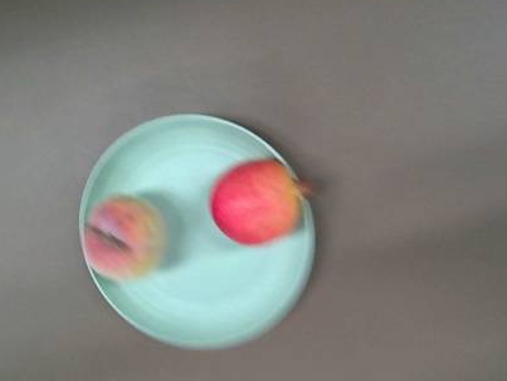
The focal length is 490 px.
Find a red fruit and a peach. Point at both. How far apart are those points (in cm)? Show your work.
Red fruit: at (256, 196), depth ~ 40.6 cm
Peach: at (126, 233), depth ~ 44.3 cm
Offset across the image ~ 12.0 cm
Depth offset = 44.3 - 40.6 = 3.7 cm
Distance = sqrt(offset across the image**2 + depth offset**2) = sqrt(12.0**2 + 3.7**2) = 12.6 cm
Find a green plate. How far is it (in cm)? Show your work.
Position in the image: (219, 292)
Edges: (138, 127), (252, 336)
Size in pixels = sqrt((252 - 138)**2 + (336 - 127)**2) = 238 px
Real size ~ 23.1 cm
Distance = focal length * real size / size in pixels = 490 * 23.1 / 238 = 47.6 cm
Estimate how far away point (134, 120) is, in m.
0.483
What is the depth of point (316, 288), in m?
0.492
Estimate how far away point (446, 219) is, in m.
0.461
